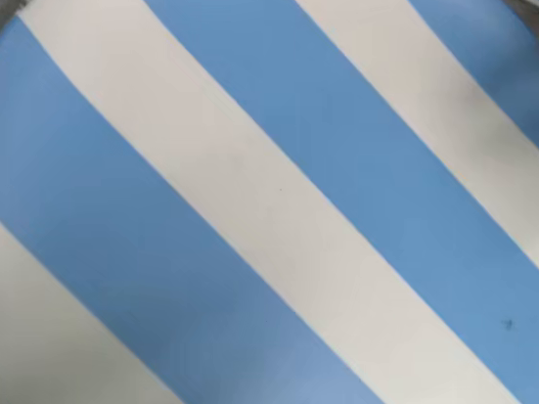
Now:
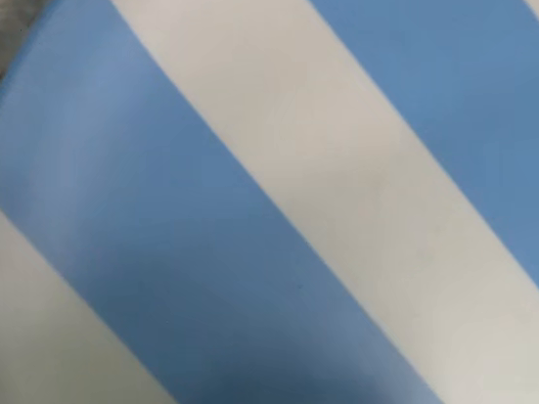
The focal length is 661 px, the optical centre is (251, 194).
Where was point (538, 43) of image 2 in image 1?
[339, 63]
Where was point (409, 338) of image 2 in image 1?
[268, 270]
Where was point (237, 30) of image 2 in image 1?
[127, 61]
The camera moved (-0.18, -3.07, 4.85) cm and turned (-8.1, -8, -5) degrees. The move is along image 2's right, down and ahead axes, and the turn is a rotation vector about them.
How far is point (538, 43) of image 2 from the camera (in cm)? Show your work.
Match in image 1: (339, 63)
Lens distortion: small, but non-square pixels can throw off triangulation
Estimated depth ≈ 13.4 cm
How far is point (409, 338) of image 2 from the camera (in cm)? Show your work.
Match in image 1: (268, 270)
Lens distortion: small, but non-square pixels can throw off triangulation
Estimated depth ≈ 12.8 cm
